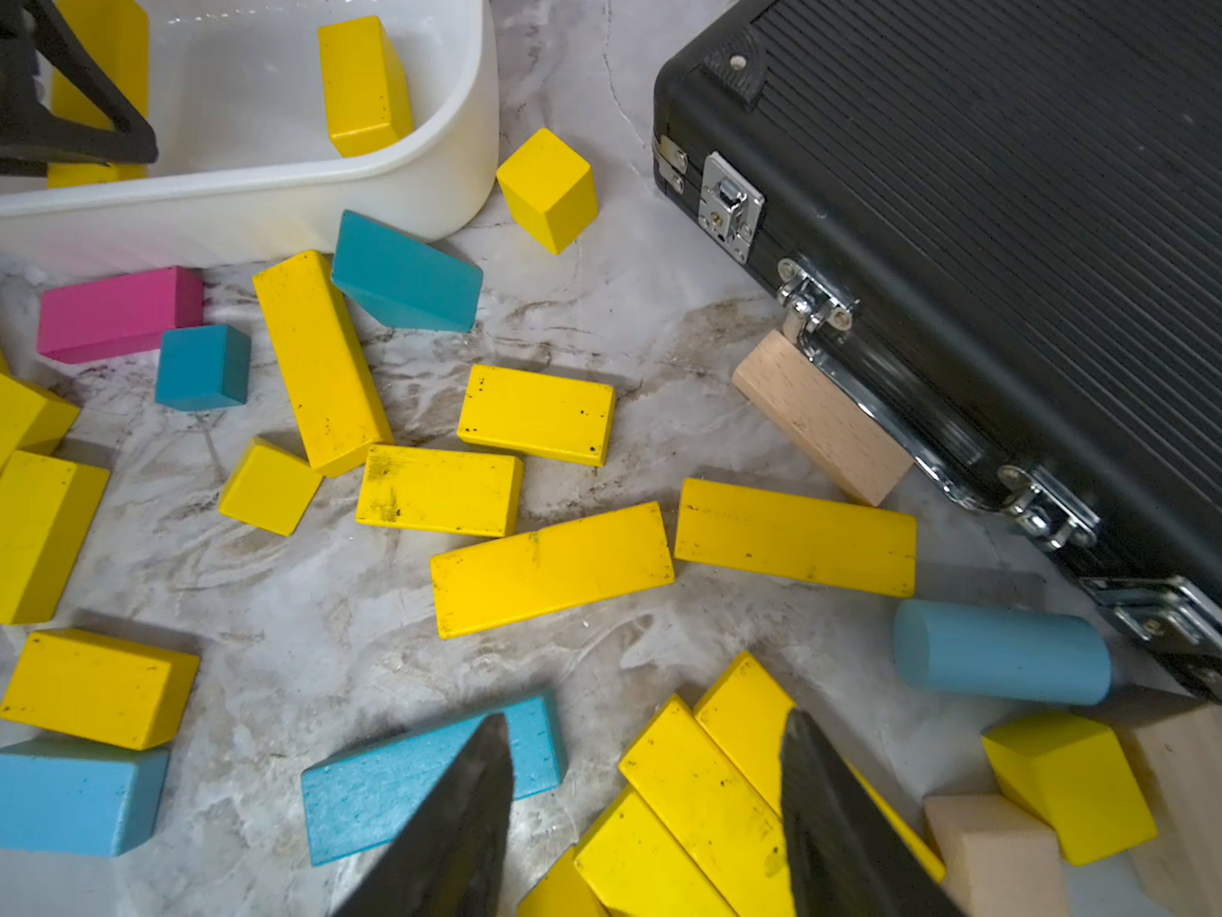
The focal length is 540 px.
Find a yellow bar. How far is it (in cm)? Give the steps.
Location: (508, 581)
Edges: (435, 598), (667, 541)
Apparent size = √((667 - 435)² + (598 - 541)²) = 239 px
Physical size ≈ 9.0 cm
Depth = focal length · physical size / apparent size = 540 · 9.0 / 239 = 20.3 cm
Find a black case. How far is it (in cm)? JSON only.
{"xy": [1064, 190], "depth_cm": 18.2}
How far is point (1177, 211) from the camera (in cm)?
17.9
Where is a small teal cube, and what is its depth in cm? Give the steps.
Location: (206, 355)
Edges: (200, 410), (206, 326)
Apparent size = √((206 - 200)² + (410 - 326)²) = 84 px
Physical size ≈ 3.4 cm
Depth = focal length · physical size / apparent size = 540 · 3.4 / 84 = 21.9 cm
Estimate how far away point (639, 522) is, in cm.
20.6
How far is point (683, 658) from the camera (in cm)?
20.9
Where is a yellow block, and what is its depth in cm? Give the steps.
Location: (333, 392)
Edges: (285, 261), (357, 466)
Apparent size = √((357 - 285)² + (466 - 261)²) = 217 px
Physical size ≈ 9.3 cm
Depth = focal length · physical size / apparent size = 540 · 9.3 / 217 = 23.1 cm
